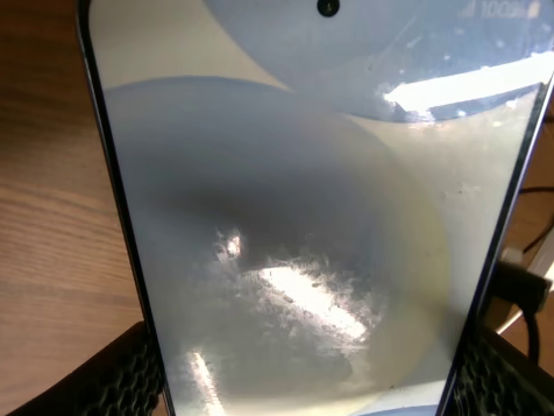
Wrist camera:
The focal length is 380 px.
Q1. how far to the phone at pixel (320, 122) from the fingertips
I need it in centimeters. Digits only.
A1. 5.8

